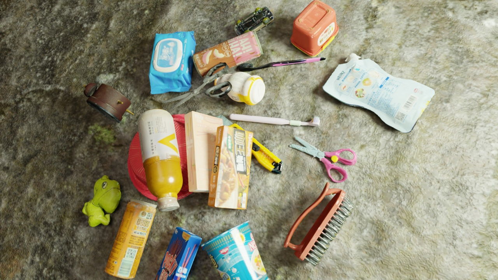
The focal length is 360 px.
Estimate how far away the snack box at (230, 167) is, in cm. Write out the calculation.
Opposite edges: (233, 127), (226, 208)
True size: about 15.6 cm
Apparent size = sqrt((233 - 226)^2 + (208 - 127)^2) = 81 px
Distance from the camera = focal length * true size / apparent size = 360 * 15.6 / 81 = 69.3 cm
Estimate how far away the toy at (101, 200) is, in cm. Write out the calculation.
Opposite edges: (113, 180), (90, 226)
True size: about 10.9 cm
Apparent size = sqrt((113 - 90)^2 + (226 - 180)^2) = 51 px
Distance from the camera = focal length * true size / apparent size = 360 * 10.9 / 51 = 76.9 cm
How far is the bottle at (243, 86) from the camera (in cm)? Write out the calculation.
Opposite edges: (214, 80), (264, 93)
True size: about 10.9 cm
Apparent size = sqrt((264 - 214)^2 + (93 - 80)^2) = 52 px
Distance from the camera = focal length * true size / apparent size = 360 * 10.9 / 52 = 75.5 cm
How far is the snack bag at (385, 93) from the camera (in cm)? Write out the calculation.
Opposite edges: (334, 69), (422, 113)
True size: about 19.4 cm
Apparent size = sqrt((422 - 334)^2 + (113 - 69)^2) = 98 px
Distance from the camera = focal length * true size / apparent size = 360 * 19.4 / 98 = 71.3 cm
